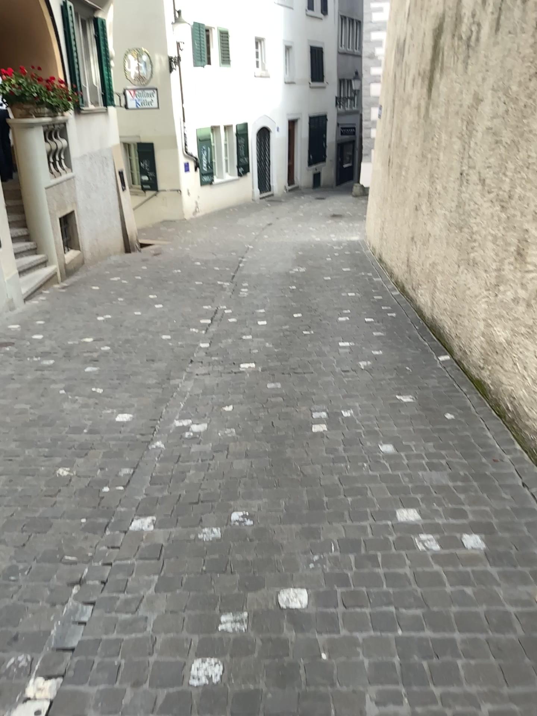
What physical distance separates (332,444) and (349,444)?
0.31 feet

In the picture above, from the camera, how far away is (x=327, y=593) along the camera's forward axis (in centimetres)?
212

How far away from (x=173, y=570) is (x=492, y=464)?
1706 mm

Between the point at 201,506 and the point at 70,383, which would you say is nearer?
the point at 201,506

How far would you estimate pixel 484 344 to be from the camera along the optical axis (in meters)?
3.87

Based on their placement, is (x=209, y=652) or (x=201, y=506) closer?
(x=209, y=652)

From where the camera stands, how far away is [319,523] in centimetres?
257

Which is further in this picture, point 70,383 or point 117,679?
point 70,383

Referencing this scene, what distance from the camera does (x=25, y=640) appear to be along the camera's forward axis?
1.96 meters

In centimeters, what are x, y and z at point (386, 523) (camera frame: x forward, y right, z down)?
(254, 51, 74)

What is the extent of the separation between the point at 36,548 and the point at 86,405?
166 cm

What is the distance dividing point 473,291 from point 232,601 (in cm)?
284

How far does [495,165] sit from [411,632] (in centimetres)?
288

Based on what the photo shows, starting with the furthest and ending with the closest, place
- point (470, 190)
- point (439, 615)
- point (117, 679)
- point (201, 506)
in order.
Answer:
point (470, 190) → point (201, 506) → point (439, 615) → point (117, 679)

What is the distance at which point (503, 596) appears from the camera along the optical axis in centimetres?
208

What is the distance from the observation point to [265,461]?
10.4 feet

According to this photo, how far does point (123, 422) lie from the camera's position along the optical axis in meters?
3.76

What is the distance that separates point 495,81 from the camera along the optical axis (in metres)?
3.72

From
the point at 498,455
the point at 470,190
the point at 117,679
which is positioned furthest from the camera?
the point at 470,190

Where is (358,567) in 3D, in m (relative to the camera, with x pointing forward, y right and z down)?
(2.25, 0.34, 0.82)

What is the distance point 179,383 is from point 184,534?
1996 millimetres

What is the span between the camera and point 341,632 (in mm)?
1936

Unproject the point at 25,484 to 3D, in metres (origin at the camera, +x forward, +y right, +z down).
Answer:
(2.99, -1.22, 0.67)
